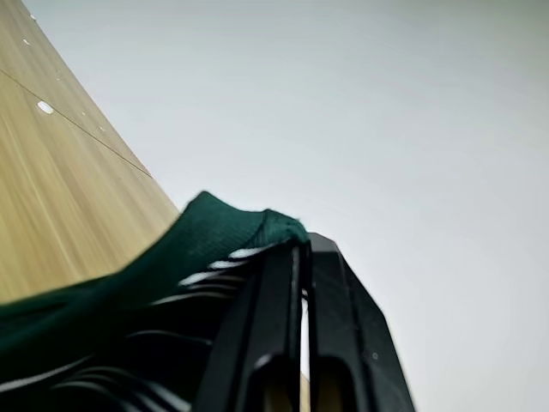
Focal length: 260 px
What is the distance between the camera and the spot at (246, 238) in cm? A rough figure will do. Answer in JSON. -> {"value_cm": 8}
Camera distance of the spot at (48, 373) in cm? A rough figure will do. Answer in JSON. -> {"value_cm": 14}
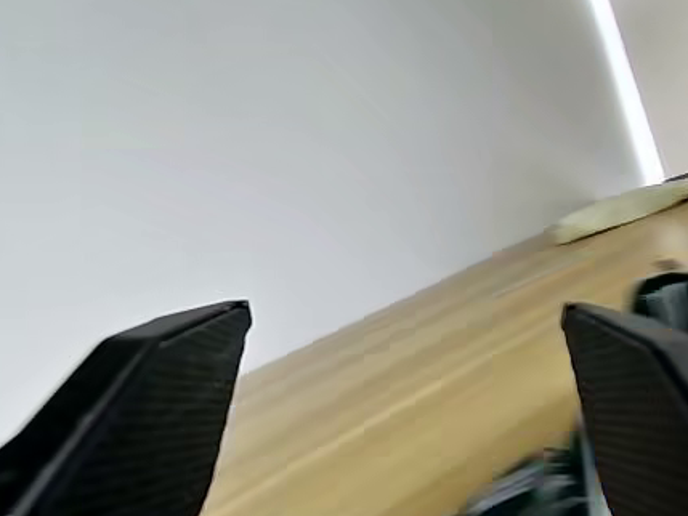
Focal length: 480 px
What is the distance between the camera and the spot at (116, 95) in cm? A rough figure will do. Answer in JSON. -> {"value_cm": 63}
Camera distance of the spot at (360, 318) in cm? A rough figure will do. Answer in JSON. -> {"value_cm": 75}
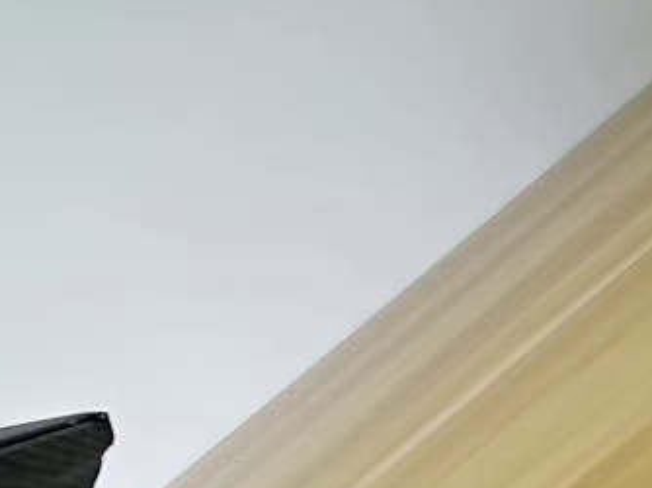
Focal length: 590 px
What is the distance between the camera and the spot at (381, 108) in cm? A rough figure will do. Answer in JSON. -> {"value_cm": 63}
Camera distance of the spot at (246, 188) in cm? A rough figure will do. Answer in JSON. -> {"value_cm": 61}
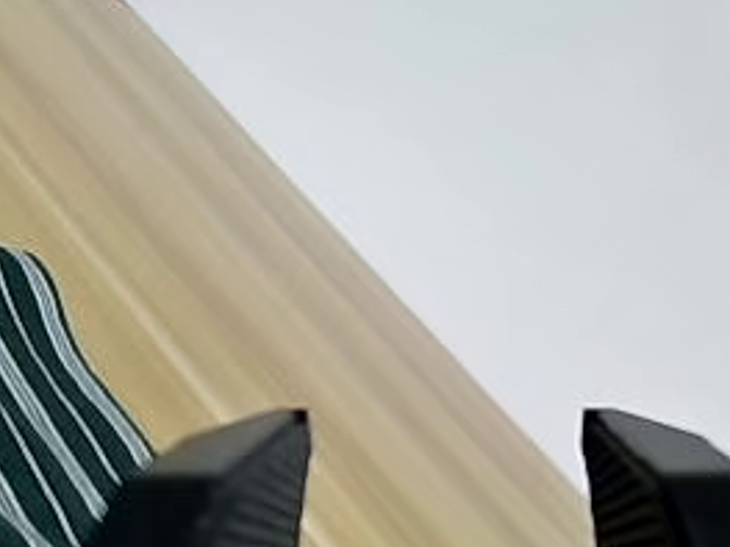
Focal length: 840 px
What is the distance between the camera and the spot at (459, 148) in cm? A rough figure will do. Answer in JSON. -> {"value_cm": 70}
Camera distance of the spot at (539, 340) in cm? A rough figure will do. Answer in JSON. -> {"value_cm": 67}
